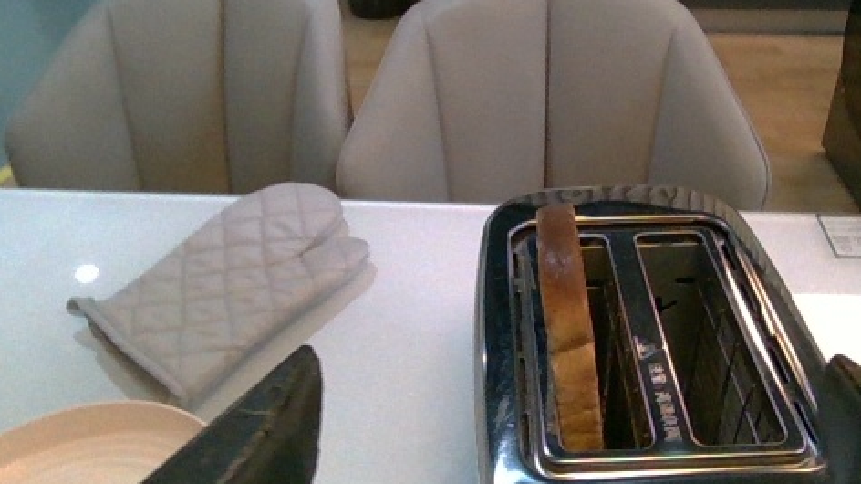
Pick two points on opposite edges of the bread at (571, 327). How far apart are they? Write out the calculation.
Real size ≈ 2.0 cm
Endpoints: (546, 330), (591, 325)
Size in the image = √((591 - 546)² + (330 - 325)²) = 45 px
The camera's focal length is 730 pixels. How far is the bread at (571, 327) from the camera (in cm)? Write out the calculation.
Distance = focal length · real size / size in the image = 730 · 2.0 / 45 = 32.4 cm
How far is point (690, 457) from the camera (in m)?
0.279
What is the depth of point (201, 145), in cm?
102.0
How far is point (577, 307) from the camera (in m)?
0.320
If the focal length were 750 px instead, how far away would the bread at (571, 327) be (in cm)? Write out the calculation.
Distance = focal length · real size / size in the image = 750 · 2.0 / 45 = 33.3 cm
